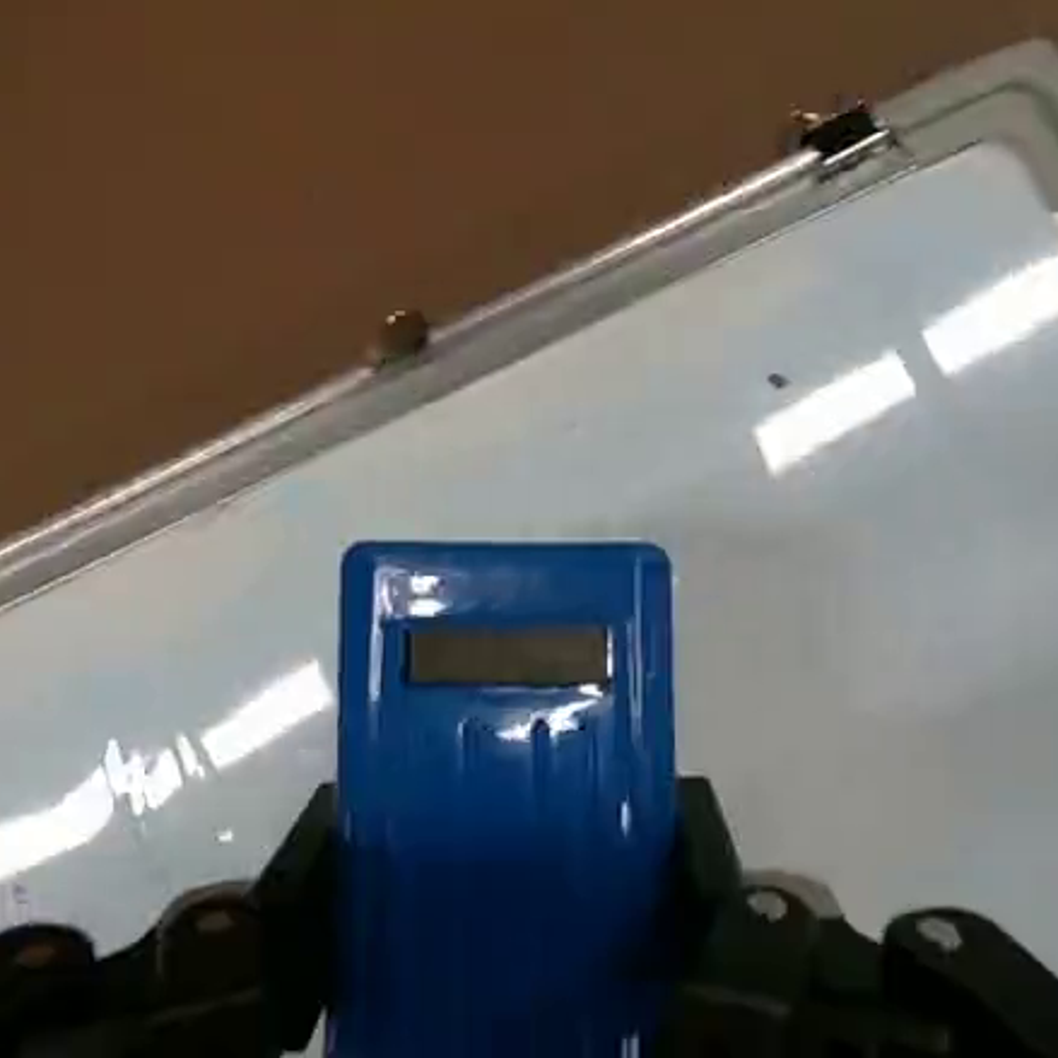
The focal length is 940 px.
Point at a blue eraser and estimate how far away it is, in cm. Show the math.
Pixel: (502, 772)
Endpoints: (333, 800), (683, 800)
Size in the image = 683 − 333 = 350 px
Real size ≈ 4.9 cm
Depth = focal length × real size ÷ size in the image = 940 × 4.9 ÷ 350 = 13.2 cm
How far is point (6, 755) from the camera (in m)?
0.24
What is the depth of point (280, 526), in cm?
23.7
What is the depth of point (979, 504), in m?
0.22
